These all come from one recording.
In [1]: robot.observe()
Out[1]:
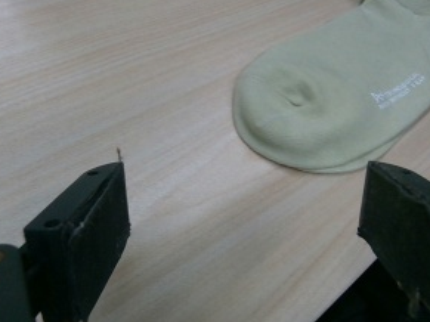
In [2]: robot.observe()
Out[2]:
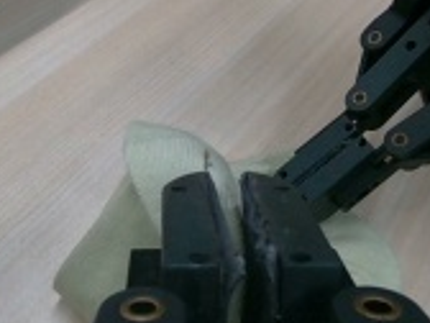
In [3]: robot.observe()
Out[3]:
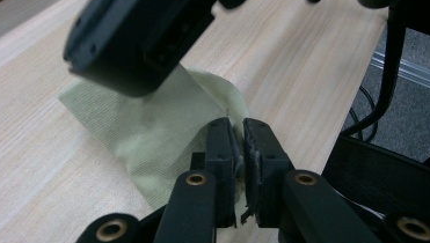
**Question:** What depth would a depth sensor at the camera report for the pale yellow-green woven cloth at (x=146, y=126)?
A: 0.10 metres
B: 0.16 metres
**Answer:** A

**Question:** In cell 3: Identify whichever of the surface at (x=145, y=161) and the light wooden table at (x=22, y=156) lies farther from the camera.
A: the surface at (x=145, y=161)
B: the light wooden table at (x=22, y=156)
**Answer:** B

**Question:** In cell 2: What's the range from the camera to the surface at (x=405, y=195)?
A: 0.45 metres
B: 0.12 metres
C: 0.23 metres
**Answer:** C

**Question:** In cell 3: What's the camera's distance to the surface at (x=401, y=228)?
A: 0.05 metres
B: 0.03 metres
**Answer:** A

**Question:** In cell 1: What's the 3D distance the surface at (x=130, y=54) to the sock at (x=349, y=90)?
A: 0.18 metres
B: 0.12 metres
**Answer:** B

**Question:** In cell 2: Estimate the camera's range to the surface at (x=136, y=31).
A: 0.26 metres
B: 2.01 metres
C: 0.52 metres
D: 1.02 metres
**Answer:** A

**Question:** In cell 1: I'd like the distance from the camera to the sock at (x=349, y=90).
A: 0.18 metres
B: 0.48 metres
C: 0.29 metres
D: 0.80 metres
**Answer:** A

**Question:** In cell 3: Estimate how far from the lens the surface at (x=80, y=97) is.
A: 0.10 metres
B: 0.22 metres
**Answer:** A

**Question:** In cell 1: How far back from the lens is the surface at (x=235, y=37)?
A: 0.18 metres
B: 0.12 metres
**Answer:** A

